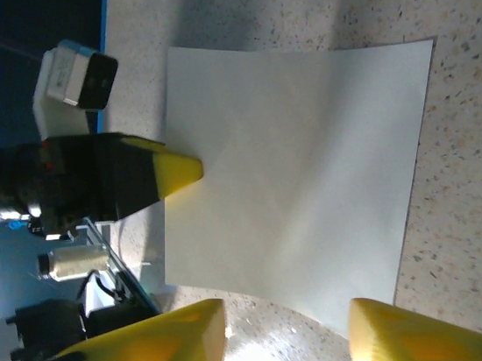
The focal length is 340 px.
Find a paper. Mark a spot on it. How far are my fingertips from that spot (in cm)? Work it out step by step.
Where the fingertips would meet: pixel (286, 315), depth ~ 9.3 cm
Paper: pixel (304, 138), depth ~ 25.1 cm
Forward = object depth - fingertip depth = 25.1 - 9.3 = 15.8 cm
Right of the fingertips ~ 1.5 cm
Down from the fingertips ~ -7.1 cm
Distance = sqrt(forward**2 + right**2 + down**2) = sqrt(15.8**2 + 1.5**2 + (-7.1)**2) = 17.4 cm
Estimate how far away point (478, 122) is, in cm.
16.7
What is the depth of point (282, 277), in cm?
27.7
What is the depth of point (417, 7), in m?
0.19
